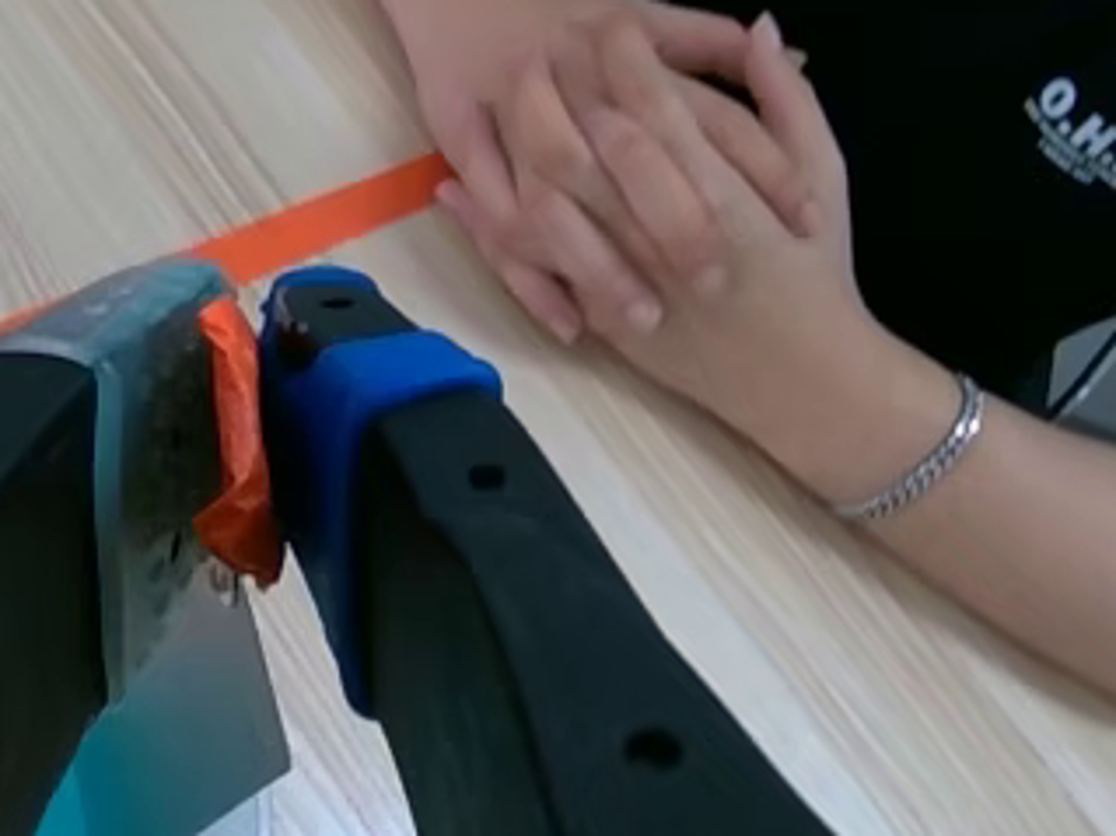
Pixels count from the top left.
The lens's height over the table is 36.6 centimeters.
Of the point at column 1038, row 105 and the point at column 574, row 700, the point at column 1038, row 105 is lower.
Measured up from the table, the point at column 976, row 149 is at 6.3 centimeters.
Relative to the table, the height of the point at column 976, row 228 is 3.4 centimeters.
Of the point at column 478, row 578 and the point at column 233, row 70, the point at column 233, row 70 is lower.
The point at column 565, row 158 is 6.6 centimeters above the table.
